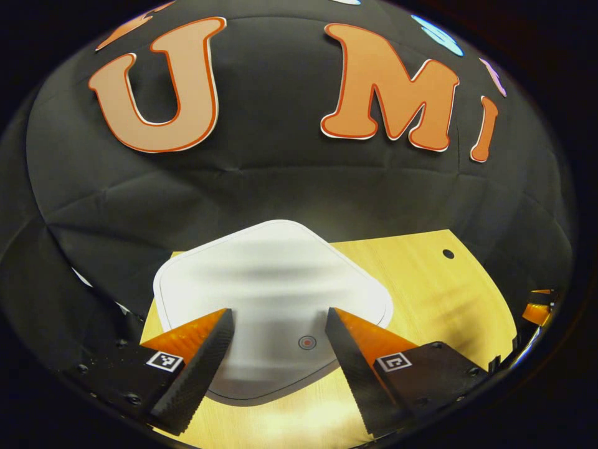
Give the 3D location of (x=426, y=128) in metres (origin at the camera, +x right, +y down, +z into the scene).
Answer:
(0.303, -0.249, 0.342)

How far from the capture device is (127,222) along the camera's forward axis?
395mm

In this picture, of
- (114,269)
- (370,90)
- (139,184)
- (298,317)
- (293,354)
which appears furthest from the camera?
(114,269)

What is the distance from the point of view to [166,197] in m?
0.401

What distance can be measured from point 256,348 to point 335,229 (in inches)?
19.04

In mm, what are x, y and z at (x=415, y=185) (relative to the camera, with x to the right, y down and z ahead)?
(332, -124, 486)

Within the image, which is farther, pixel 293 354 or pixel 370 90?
pixel 370 90

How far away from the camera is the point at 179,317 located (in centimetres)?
14.5

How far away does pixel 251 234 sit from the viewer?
0.267 meters

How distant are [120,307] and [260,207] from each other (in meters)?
0.770

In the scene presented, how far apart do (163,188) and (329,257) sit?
15.92 inches

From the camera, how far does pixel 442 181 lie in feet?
1.593

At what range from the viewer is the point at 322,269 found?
0.703ft

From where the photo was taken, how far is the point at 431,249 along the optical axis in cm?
64.2

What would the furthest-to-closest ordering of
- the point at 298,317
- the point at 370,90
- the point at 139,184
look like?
the point at 139,184 > the point at 370,90 > the point at 298,317

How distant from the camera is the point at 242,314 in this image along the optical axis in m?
0.158

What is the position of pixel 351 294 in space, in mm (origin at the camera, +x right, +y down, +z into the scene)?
(54, 77, 184)

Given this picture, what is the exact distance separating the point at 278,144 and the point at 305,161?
6.9 cm

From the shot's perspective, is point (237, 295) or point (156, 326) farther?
point (156, 326)

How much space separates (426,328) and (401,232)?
39.9cm

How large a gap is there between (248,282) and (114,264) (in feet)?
1.987

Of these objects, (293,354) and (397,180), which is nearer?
(293,354)

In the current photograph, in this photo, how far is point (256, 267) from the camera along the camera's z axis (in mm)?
213
